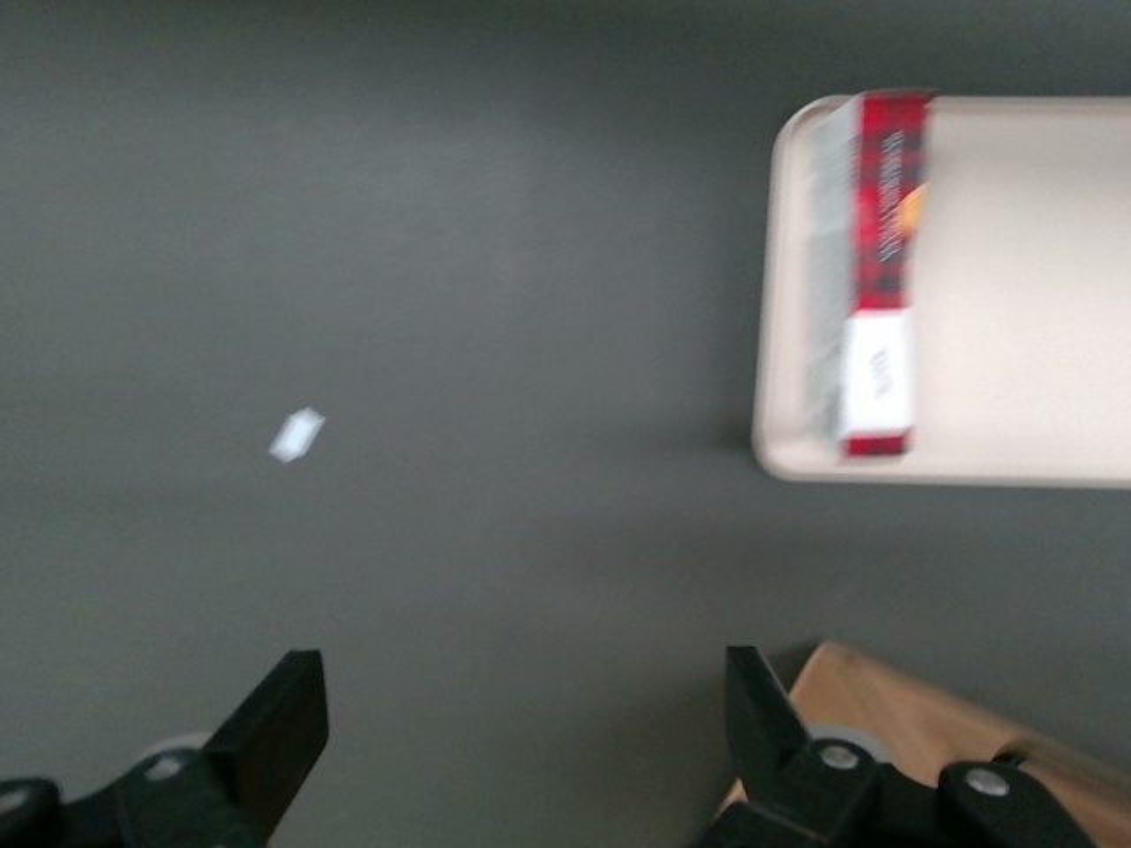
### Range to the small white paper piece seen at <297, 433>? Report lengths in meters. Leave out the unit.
0.534

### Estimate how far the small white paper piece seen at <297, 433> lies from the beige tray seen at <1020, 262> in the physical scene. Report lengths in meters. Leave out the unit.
0.552

